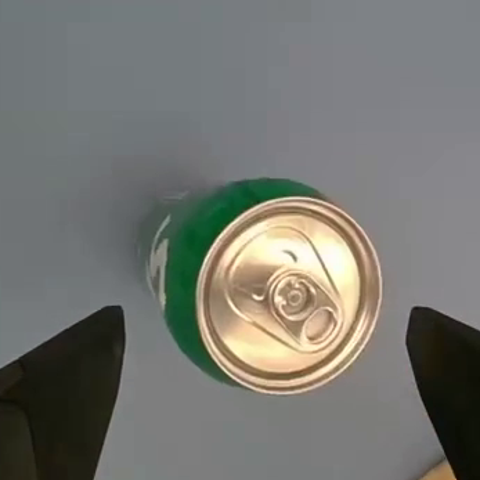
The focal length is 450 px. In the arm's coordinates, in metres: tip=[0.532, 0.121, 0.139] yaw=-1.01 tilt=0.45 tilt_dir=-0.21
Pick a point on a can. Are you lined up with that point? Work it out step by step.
Can: pixel (267, 282)
Spot straight below the gripper: (269, 327)
Offset right in the image ≈ -0.003 m
Offset up in the image ≈ 0.011 m
Image right, in the arm's axes = (cos(yaw), sin(yaw)) = (cos(-1.01), sin(-1.01)) = (0.532, -0.847)
Image up, in the arm's axes = (-sin(yaw), cos(yaw)) = (0.847, 0.532)
Move = offset right × image right + offset up × image up = -0.003 × (0.532, -0.847) + 0.011 × (0.847, 0.532) = (0.008, 0.008) m
New position = tip + move = (0.532, 0.121) + (0.008, 0.008) = (0.540, 0.129) m
Length of the move = √(0.008² + 0.008²) = 0.011 m
Lined up (within 0.02 m)? 0.011 < 0.02, so yes
